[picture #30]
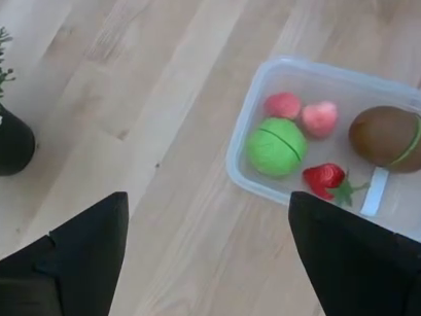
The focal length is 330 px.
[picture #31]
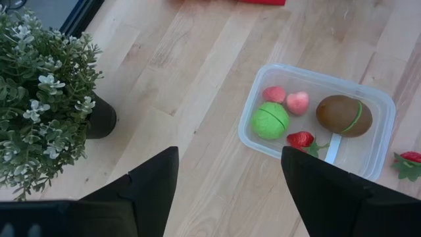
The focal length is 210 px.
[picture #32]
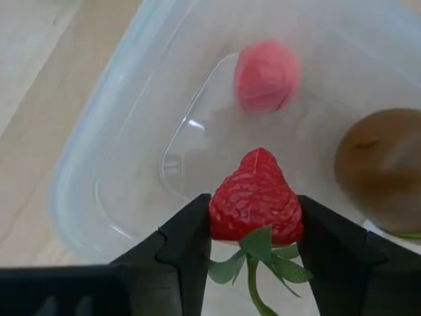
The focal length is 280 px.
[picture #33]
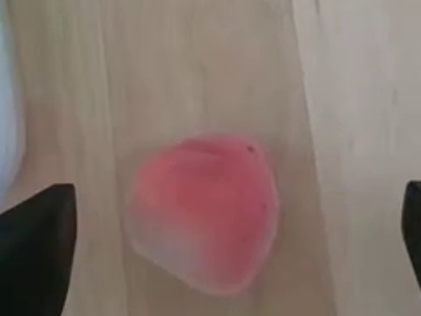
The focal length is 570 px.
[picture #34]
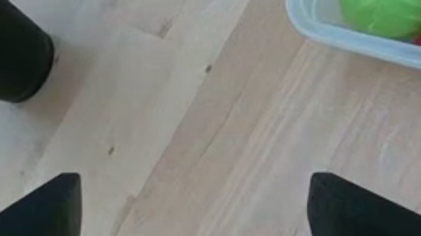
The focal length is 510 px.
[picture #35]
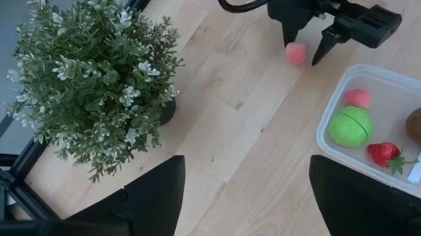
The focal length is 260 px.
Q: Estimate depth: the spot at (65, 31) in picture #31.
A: 398 mm
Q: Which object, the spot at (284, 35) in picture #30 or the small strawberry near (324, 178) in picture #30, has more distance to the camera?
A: the spot at (284, 35) in picture #30
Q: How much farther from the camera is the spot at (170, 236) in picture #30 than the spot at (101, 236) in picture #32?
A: 171 mm
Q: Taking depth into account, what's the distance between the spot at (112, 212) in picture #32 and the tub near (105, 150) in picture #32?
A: 32 mm
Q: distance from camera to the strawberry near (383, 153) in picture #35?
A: 299 mm
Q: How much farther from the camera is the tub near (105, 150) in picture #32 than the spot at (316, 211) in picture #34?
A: 40 mm
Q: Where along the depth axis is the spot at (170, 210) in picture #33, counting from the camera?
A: 122 mm
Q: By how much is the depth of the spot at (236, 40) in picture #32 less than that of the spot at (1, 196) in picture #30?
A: 205 mm
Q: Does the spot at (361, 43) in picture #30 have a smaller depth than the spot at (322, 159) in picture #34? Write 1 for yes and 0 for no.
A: 0
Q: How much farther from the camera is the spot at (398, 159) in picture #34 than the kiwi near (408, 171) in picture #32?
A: 161 mm
